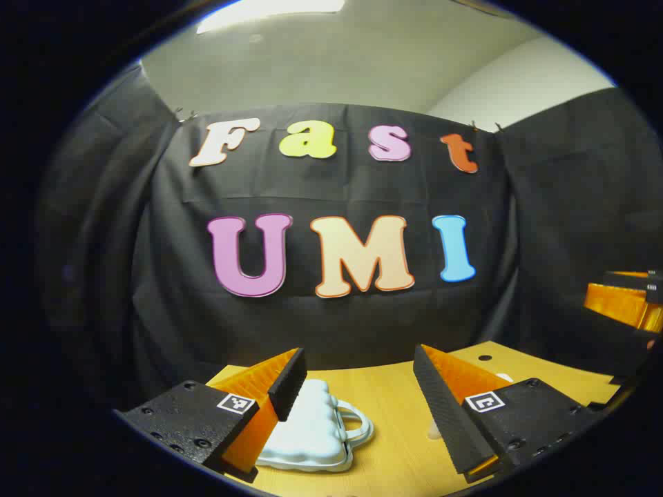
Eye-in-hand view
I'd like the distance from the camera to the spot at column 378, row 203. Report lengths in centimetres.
Roughly 73.2 centimetres.
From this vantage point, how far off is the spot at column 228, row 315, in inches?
26.8 inches or so.
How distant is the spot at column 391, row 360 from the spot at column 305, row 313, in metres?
Around 0.373 metres.
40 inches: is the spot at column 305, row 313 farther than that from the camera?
No.
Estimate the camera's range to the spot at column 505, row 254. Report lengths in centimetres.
Close to 75.5 centimetres.
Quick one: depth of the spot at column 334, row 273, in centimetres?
69.0 centimetres from the camera.
